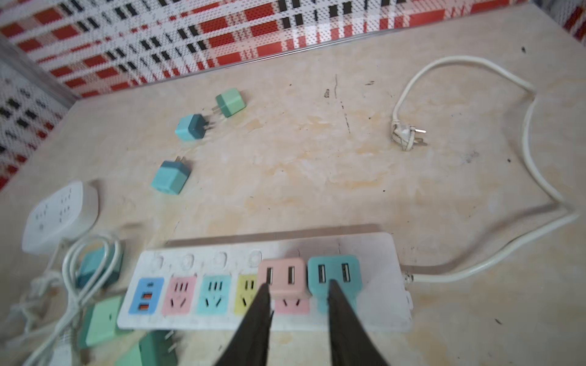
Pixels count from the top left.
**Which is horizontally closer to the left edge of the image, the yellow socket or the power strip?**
the yellow socket

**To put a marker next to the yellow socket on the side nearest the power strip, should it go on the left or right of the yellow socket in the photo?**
right

